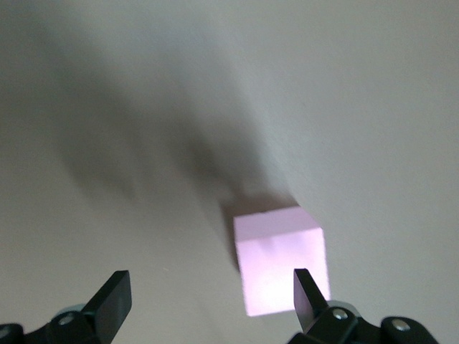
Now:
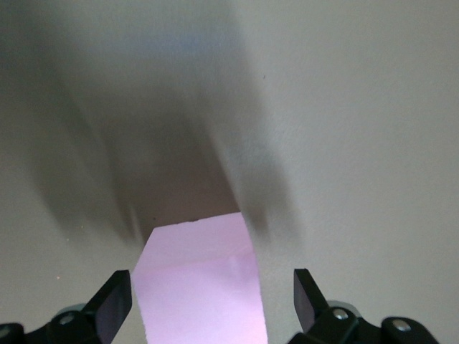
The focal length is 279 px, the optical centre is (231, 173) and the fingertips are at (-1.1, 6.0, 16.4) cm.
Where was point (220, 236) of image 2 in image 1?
[291, 221]
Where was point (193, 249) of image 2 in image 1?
[274, 229]
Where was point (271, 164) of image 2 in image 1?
[316, 168]
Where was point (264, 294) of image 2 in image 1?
[327, 259]
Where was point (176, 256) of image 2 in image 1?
[263, 233]
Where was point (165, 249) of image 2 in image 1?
[252, 228]
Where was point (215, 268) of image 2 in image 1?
[294, 240]
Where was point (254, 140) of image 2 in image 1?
[301, 152]
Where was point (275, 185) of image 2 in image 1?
[321, 184]
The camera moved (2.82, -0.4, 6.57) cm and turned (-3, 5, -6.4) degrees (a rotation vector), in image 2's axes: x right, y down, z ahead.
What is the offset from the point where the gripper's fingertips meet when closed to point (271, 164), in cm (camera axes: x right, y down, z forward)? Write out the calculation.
Match in image 1: (316, 168)
Lens distortion: small
Corrected for the turn = (316, 168) rotated by (3, -5, 6.4) degrees = (291, 162)
Disparity in x = 291 − 271 = 20 px
Pixels from centre = 291 − 231 = 60 px
Depth = (focal length × move right − pixels from centre × move ahead) ÷ disparity = (279 × 2.82 − 60 × 6.57) ÷ 20 = (786.78 − 394.2) ÷ 20 = 392.58 ÷ 20 = 19.6 cm
Right of the camera = (x − centre x) × depth ÷ focal length = (271 − 231) × 19.6 ÷ 279 = 2.8 cm
Down from the camera = (y − centre y) × depth ÷ focal length = (164 − 173) × 19.6 ÷ 279 = -0.6 cm
Offset = (right, down, depth) − fingertips = (2.8, -0.6, 19.6) − (-1.1, 6.0, 16.4) = (3.9, -6.6, 3.2) cm
Between the fingers? no
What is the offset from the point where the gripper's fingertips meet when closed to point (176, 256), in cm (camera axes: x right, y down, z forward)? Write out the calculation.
Match in image 1: (263, 233)
Lens distortion: small
Corrected for the turn = (263, 233) rotated by (3, -5, 6.4) degrees = (232, 219)
Disparity in x = 232 − 176 = 56 px
Pixels from centre = 232 − 231 = 1 px
Depth = (focal length × move right − pixels from centre × move ahead) ÷ disparity = (279 × 2.82 − 1 × 6.57) ÷ 56 = (786.78 − 6.57) ÷ 56 = 780.21 ÷ 56 = 13.9 cm
Right of the camera = (x − centre x) × depth ÷ focal length = (176 − 231) × 13.9 ÷ 279 = -2.7 cm
Down from the camera = (y − centre y) × depth ÷ focal length = (256 − 173) × 13.9 ÷ 279 = 4.1 cm
Offset = (right, down, depth) − fingertips = (-2.7, 4.1, 13.9) − (-1.1, 6.0, 16.4) = (-1.6, -1.9, -2.5) cm
Between the fingers? no
